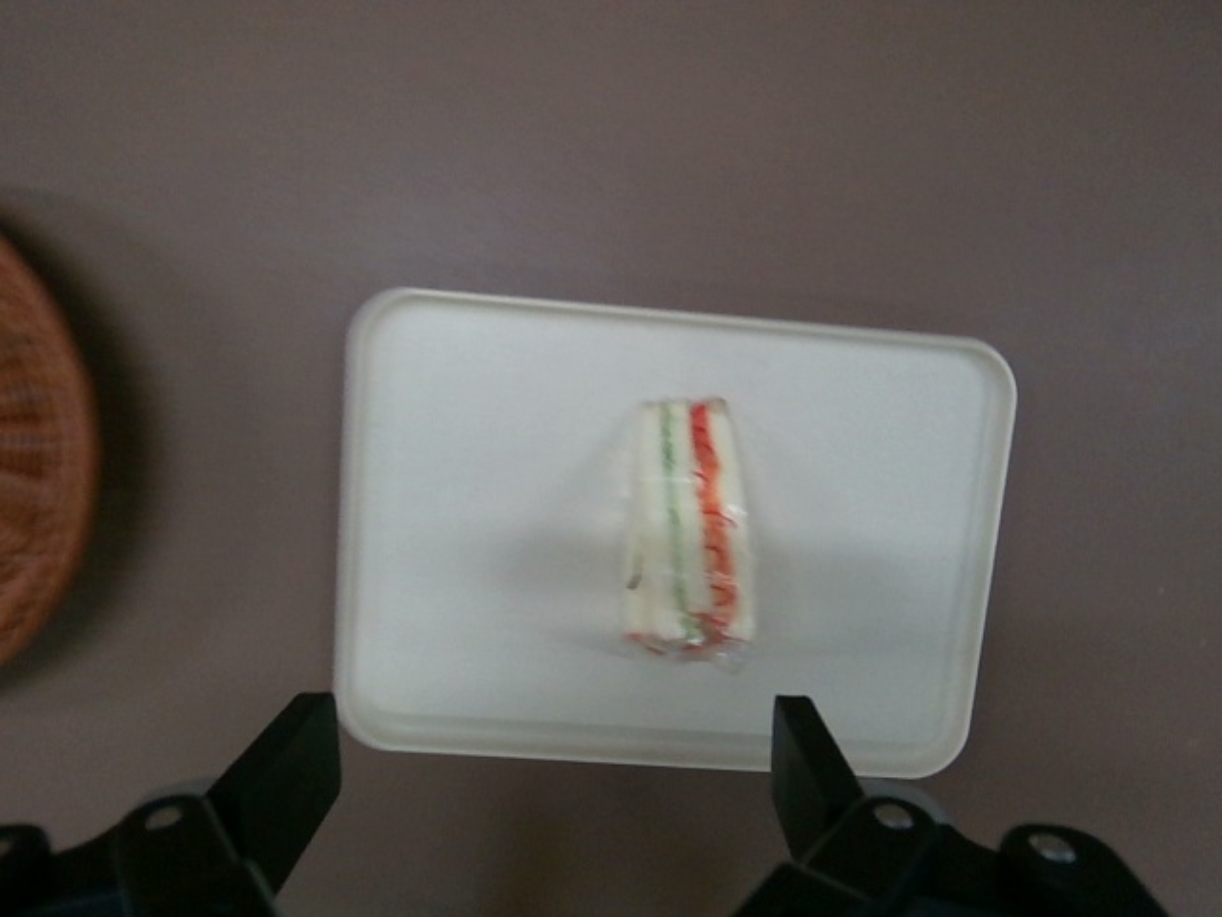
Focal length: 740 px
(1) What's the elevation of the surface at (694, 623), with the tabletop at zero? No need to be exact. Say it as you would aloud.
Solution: two centimetres
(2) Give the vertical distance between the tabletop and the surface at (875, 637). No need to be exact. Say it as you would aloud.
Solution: zero centimetres
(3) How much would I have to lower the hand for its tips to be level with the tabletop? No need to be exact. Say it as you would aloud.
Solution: twenty-six centimetres
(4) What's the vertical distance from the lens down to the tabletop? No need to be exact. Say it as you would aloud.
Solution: forty-two centimetres
